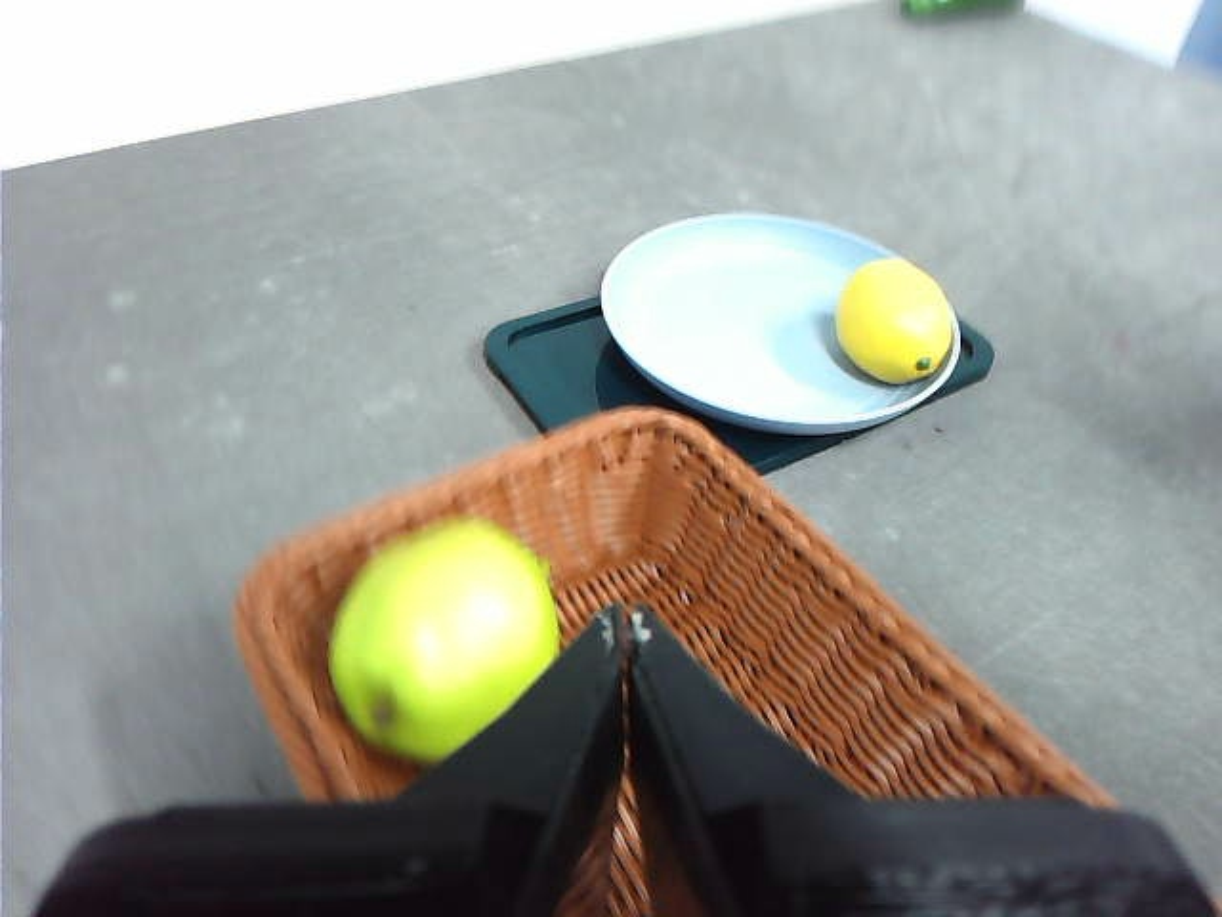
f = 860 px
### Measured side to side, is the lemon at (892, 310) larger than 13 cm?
no

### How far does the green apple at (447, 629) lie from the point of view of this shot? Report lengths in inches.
about 10.7 in

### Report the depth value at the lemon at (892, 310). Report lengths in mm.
about 458 mm

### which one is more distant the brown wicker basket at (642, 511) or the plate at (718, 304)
the plate

